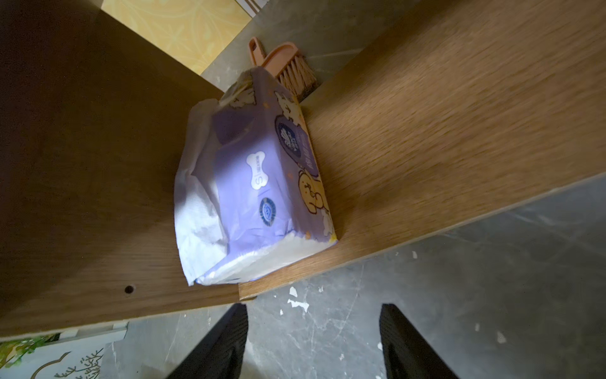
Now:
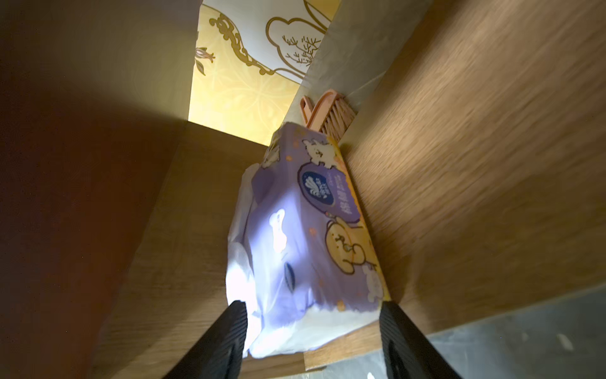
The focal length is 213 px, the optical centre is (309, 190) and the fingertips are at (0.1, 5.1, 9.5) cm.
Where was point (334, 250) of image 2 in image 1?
[304, 194]
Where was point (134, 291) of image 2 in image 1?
[38, 215]
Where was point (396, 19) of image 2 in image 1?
[365, 6]
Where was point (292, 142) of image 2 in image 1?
[266, 90]
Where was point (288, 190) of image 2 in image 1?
[266, 136]
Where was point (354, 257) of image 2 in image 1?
[316, 202]
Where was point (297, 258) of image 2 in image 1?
[278, 195]
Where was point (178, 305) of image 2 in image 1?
[104, 236]
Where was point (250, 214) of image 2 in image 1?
[208, 150]
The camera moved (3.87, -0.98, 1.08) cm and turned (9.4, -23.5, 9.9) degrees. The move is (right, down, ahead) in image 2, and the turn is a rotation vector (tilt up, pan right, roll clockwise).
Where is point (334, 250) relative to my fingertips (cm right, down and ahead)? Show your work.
Match in image 1: (304, 194)
Lens distortion: small
Without the rotation = (304, 194) rotated by (-9.4, 23.5, -9.9) degrees = (400, 224)
Shift in x = 400 − 334 = 66 px
Pixels from centre = 400 − 309 = 91 px
Depth = (focal length × move right − pixels from centre × move ahead) ÷ shift = (213 × 3.87 − 91 × 1.08) ÷ 66 = (824.31 − 98.28) ÷ 66 = 726.03 ÷ 66 = 11.0 cm
Right of the camera ≈ 1.3 cm
Down from the camera ≈ 2.9 cm
From the fingertips = (right, down, depth) − fingertips = (1.3, 2.9, 11.0) − (0.1, 5.1, 9.5) = (1.2, -2.2, 1.5) cm
Would closing now pinch that exact spot? no
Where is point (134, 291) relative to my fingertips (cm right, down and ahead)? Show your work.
Match in image 1: (38, 215)
Lens distortion: small
Without the rotation = (38, 215) rotated by (-9.4, 23.5, -9.9) degrees = (196, 267)
Shift in x = 196 − 134 = 62 px
Pixels from centre = 196 − 309 = -113 px
Depth = (focal length × move right − pixels from centre × move ahead) ÷ shift = (213 × 3.87 − (-113) × 1.08) ÷ 62 = (824.31 − (-122.04)) ÷ 62 = 946.35 ÷ 62 = 15.3 cm
Right of the camera ≈ -12.6 cm
Down from the camera ≈ 6.8 cm
From the fingertips = (right, down, depth) − fingertips = (-12.6, 6.8, 15.3) − (0.1, 5.1, 9.5) = (-12.7, 1.7, 5.8) cm
Would closing now pinch that exact spot? no
